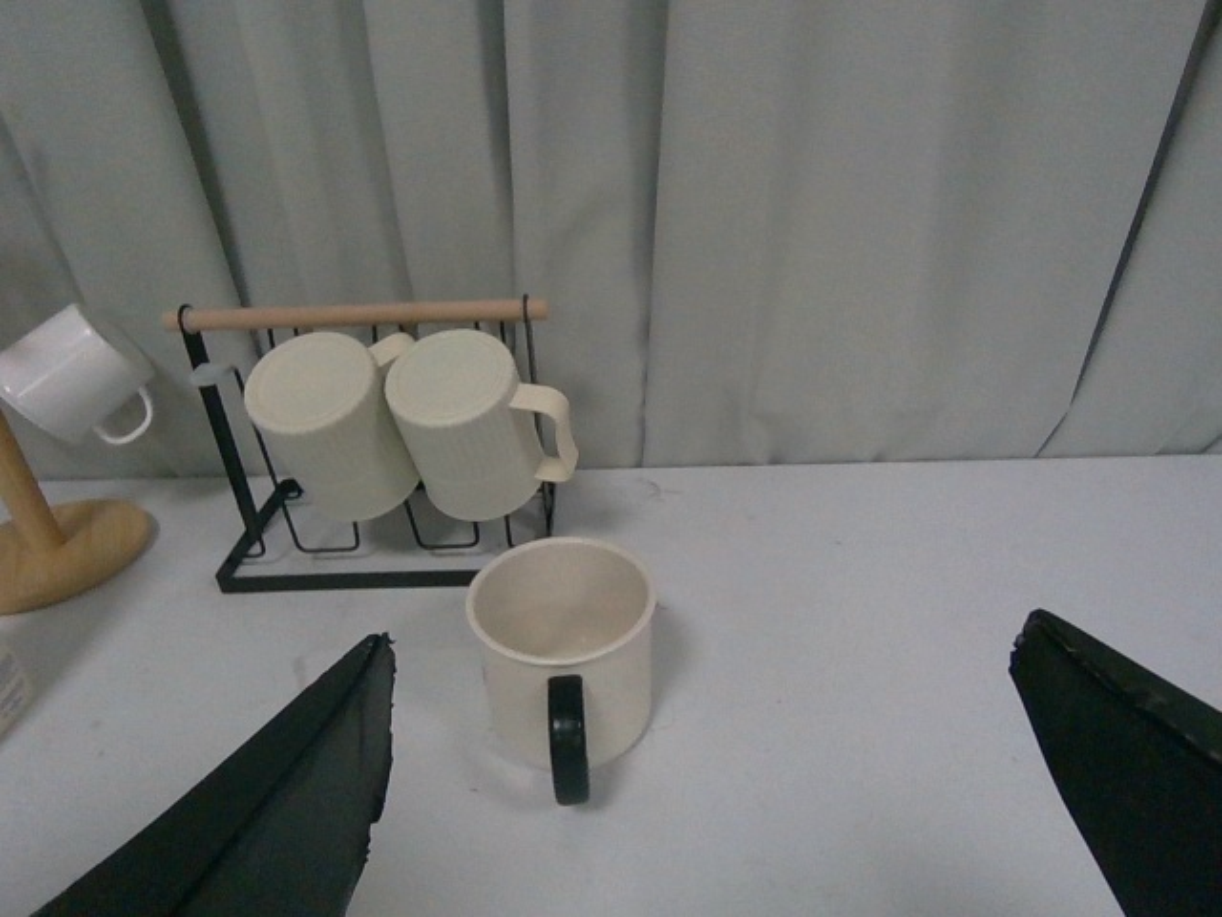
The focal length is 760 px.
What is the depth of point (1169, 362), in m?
0.580
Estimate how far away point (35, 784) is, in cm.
38.7
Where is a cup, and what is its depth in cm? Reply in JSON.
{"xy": [562, 606], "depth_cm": 44.2}
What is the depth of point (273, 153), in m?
0.467
